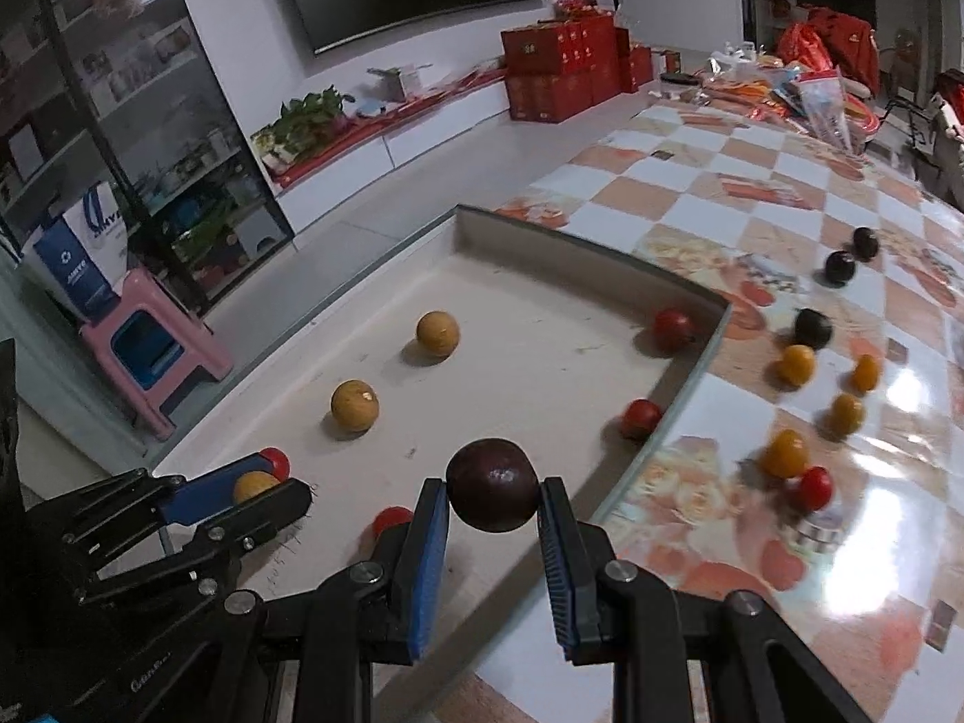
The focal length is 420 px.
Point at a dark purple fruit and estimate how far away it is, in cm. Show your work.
Pixel: (491, 476)
Opposite edges: (470, 443), (514, 529)
Size in pixels = sqrt((514 - 470)^2 + (529 - 443)^2) = 97 px
Actual size: about 2.7 cm
Depth = focal length * actual size / size in pixels = 420 * 2.7 / 97 = 11.7 cm
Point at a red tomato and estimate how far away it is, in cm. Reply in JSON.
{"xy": [640, 420], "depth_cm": 17.9}
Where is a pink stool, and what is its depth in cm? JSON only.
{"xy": [189, 349], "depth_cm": 105.3}
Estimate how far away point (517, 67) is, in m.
1.779
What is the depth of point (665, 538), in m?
0.163
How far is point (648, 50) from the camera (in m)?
2.139
